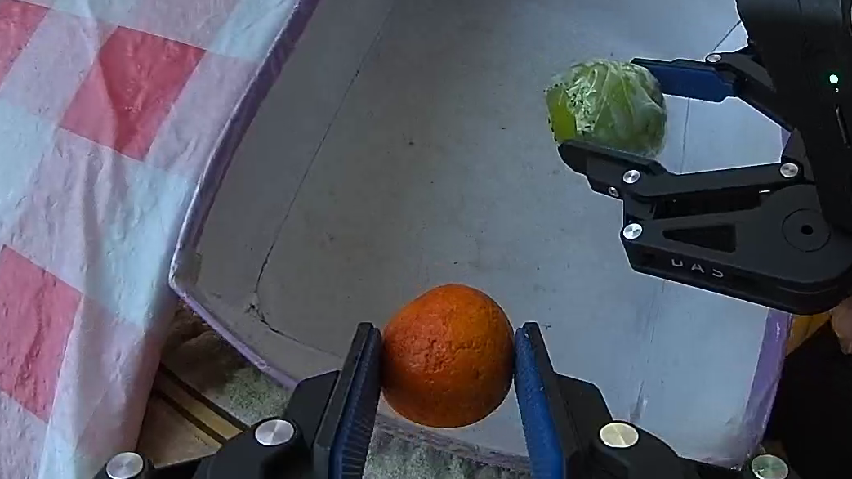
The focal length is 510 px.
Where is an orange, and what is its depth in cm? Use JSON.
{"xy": [448, 346], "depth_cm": 10.9}
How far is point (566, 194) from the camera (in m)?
0.319
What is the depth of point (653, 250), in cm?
16.5
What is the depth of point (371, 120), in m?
0.313
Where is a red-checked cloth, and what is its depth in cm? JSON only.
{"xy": [27, 106], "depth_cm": 16.9}
